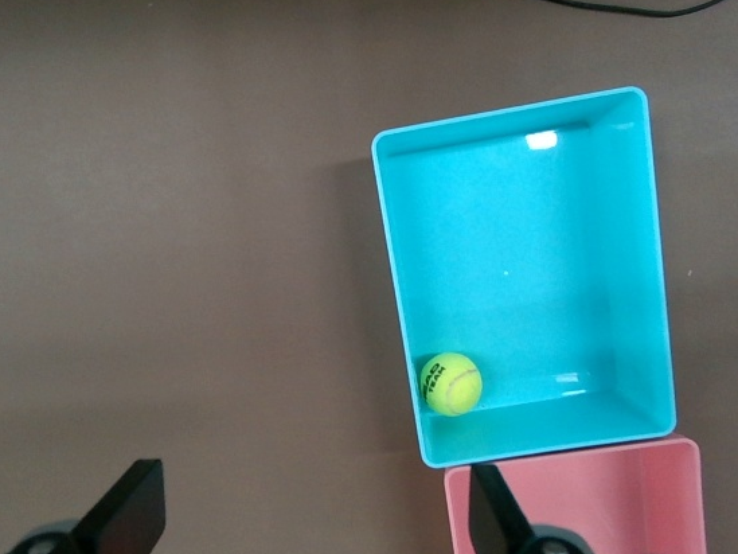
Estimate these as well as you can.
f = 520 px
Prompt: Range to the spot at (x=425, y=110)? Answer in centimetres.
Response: 55.5 centimeters.

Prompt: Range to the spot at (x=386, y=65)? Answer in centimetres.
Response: 55.1 centimeters.

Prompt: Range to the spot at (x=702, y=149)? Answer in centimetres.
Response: 55.3 centimeters.

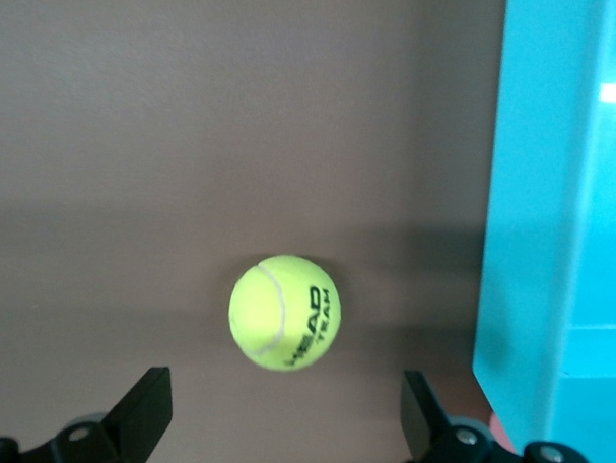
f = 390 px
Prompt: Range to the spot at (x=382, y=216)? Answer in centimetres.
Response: 26.0 centimeters.

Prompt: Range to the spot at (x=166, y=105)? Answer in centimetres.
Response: 24.7 centimeters.

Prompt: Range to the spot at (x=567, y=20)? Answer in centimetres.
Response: 16.4 centimeters.

